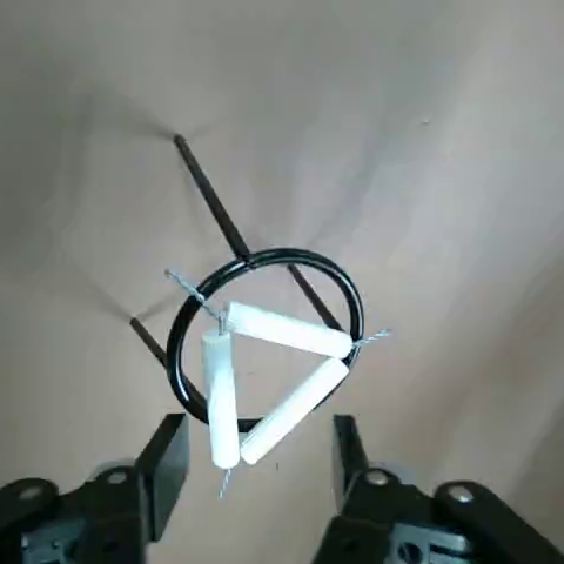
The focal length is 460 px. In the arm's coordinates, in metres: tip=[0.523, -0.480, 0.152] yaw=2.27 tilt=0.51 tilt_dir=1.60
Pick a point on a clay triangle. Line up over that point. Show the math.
Clay triangle: at (267, 373)
Going straight down, the gripper lands at: (177, 274)
Offset right in the image ~ 0.058 m
Offset up in the image ~ -0.092 m
Image right, in the arm's axes = (cos(yaw), sin(yaw)) = (cos(2.27), sin(2.27)) = (-0.644, 0.765)
Image up, in the arm's axes = (-sin(yaw), cos(yaw)) = (-0.765, -0.644)
Move = offset right * image right + offset up * image up = 0.058 * (-0.644, 0.765) + (-0.092) * (-0.765, -0.644) = (0.033, 0.104) m
Goal = tip + move = (0.523, -0.480) + (0.033, 0.104) = (0.556, -0.376) m
Distance to move = sqrt(0.033**2 + 0.104**2) = 0.109 m
Lined up already (within 0.02 m)? 0.109 >= 0.02, so no
